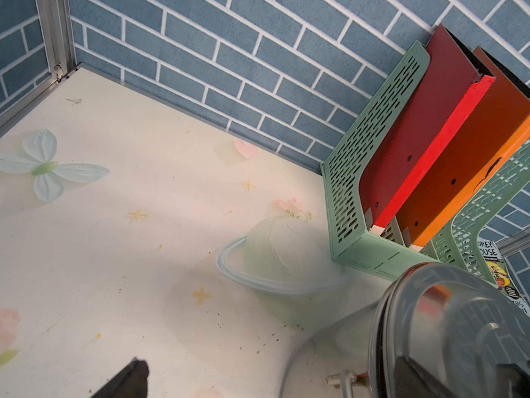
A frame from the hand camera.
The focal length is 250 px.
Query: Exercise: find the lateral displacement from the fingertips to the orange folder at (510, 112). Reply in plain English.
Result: Roughly 11.0 inches to the right for the orange folder at (510, 112).
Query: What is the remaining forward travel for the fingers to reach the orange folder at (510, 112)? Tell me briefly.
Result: Approximately 10.0 inches.
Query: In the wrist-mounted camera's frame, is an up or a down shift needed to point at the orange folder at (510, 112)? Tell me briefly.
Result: Up from the camera's view.
